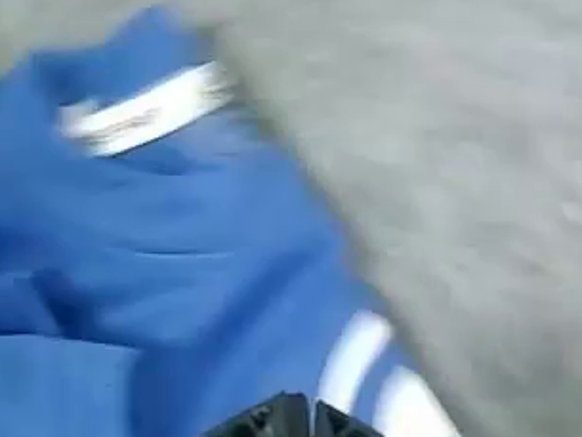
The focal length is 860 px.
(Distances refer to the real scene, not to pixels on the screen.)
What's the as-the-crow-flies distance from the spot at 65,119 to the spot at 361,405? 9.9 cm
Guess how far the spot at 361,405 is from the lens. 19.9 cm
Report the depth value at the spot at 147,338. 20.6 cm
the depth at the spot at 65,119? 21.6 cm
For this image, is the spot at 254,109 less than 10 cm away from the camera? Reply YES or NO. NO
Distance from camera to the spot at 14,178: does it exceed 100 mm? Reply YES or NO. YES
